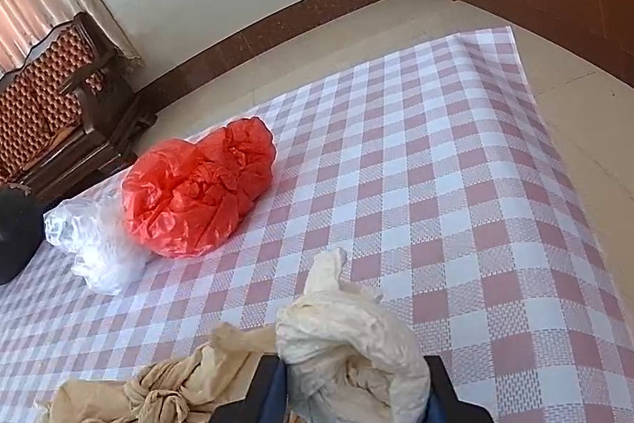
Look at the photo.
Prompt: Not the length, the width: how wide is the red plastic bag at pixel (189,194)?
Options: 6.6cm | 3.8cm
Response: 6.6cm

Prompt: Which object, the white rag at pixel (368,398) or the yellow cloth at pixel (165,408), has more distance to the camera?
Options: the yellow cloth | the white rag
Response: the yellow cloth

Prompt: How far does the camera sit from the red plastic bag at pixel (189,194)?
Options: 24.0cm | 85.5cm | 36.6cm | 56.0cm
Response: 24.0cm

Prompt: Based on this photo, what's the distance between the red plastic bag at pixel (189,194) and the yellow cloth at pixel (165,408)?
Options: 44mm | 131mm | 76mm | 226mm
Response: 131mm

